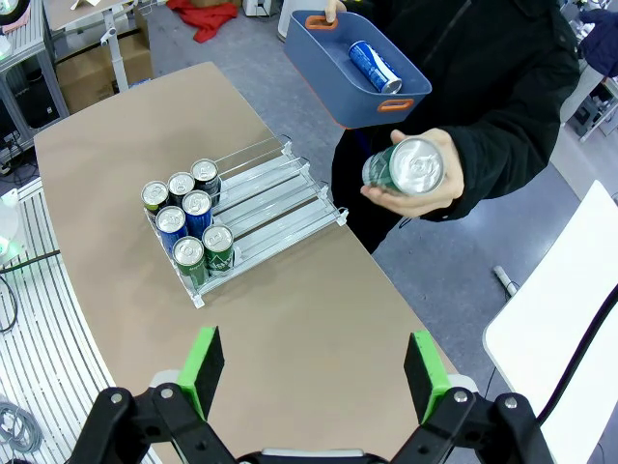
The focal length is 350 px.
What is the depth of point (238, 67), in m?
2.22
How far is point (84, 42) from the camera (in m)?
1.60
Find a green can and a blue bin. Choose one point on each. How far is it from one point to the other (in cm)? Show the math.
Green can: pixel (187, 251), depth ≈ 54.4 cm
Blue bin: pixel (326, 79), depth ≈ 54.0 cm
Gap across the image ≈ 36.6 cm
Depth gap = 54.4 - 54.0 = 0.4 cm
Distance = √(gap across the image² + depth gap²) = √(36.6² + 0.4²) = 36.6 cm
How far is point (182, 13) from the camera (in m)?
2.40
